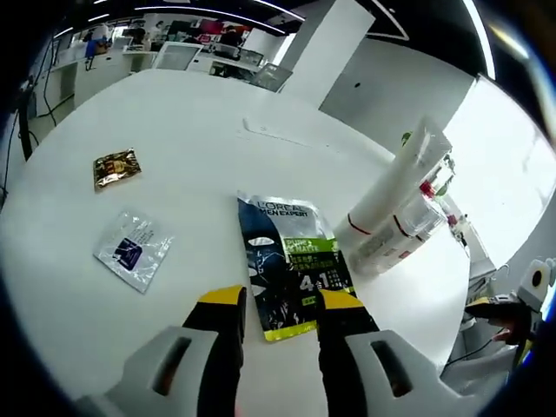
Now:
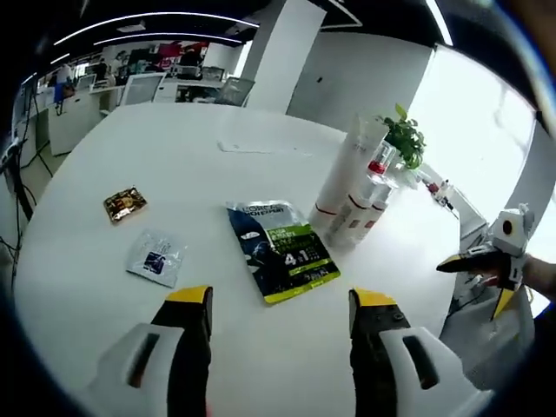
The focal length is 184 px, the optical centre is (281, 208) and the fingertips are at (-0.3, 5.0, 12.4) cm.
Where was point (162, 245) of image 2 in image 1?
[143, 232]
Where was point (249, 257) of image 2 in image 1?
[254, 272]
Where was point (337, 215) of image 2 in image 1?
[372, 235]
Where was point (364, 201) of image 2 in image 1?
[411, 227]
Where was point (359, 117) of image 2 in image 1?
[424, 127]
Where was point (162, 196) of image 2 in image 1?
[161, 168]
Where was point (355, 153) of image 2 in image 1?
[412, 166]
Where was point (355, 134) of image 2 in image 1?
[419, 143]
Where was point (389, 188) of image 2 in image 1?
[438, 217]
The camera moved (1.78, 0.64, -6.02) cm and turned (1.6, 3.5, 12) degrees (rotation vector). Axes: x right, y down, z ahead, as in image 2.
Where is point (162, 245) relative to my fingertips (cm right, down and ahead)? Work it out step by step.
Match in image 1: (143, 232)
Lens distortion: too large to triangulate
Estimated depth ≈ 17.9 cm
Right of the camera ≈ -13.9 cm
Down from the camera ≈ 4.4 cm
Offset = (right, down, depth) - fingertips = (-13.9, 4.4, 17.9) - (-0.3, 5.0, 12.4) = (-13.6, -0.6, 5.5) cm
Between the fingers? no
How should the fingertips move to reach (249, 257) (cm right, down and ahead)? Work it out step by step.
Match in image 1: (254, 272)
Lens distortion: small
With the camera's turn undone = (254, 272) rotated by (-1.6, -3.5, -12) degrees = (257, 284)
Parallax in y = 284 - 257 = 27 px
Pixels from centre = 284 - 208 = 76 px
Depth = (focal length * move down - pixels from centre * move ahead) / parallax = (184 * 0.64 - 76 * (-6.02)) / 27 = (117.76 - (-457.52)) / 27 = 575.28 / 27 = 21.3 cm
Right of the camera ≈ -3.8 cm
Down from the camera ≈ 6.0 cm
Offset = (right, down, depth) - fingertips = (-3.8, 6.0, 21.3) - (-0.3, 5.0, 12.4) = (-3.5, 1.0, 8.9) cm
Between the fingers? no
